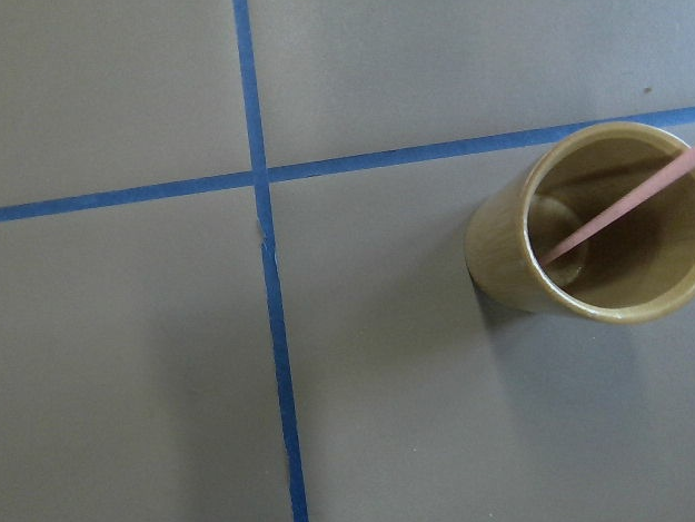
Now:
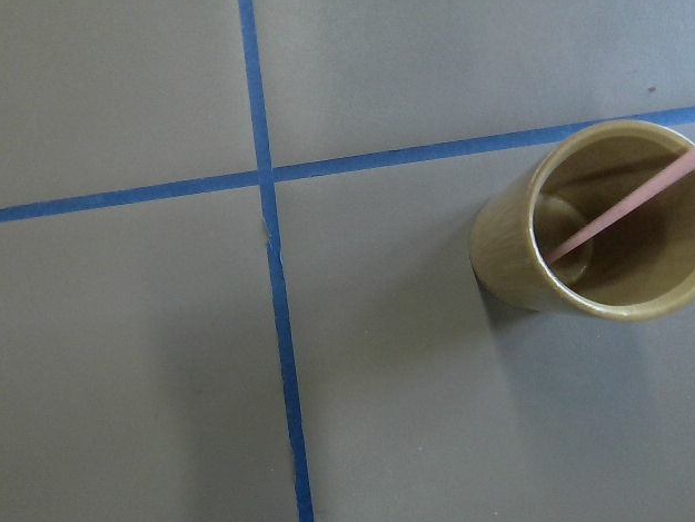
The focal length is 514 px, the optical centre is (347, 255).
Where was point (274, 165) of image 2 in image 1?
[268, 165]
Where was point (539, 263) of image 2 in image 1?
[533, 265]
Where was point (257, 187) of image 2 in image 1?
[252, 187]
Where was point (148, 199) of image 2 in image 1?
[142, 200]
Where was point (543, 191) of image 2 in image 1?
[538, 193]
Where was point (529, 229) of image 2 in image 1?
[523, 231]
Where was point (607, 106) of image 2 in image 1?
[603, 107]
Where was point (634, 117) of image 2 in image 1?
[630, 118]
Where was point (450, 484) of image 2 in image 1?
[445, 486]
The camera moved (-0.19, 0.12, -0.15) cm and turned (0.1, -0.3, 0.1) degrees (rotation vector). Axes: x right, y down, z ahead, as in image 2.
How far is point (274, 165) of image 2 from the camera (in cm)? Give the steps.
Match in image 1: (268, 165)
Lens distortion: small
Without the rotation = (268, 165) rotated by (-0.1, 0.3, -0.1) degrees = (271, 166)
Disparity in x = 271 - 274 = -3 px, too small to triangulate
Estimated depth ≈ 35.3 cm
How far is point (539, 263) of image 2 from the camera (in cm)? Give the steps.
Match in image 1: (533, 265)
Lens distortion: small
Without the rotation = (533, 265) rotated by (-0.1, 0.3, -0.1) degrees = (536, 266)
Disparity in x = 536 - 539 = -3 px, too small to triangulate
Estimated depth ≈ 21.1 cm
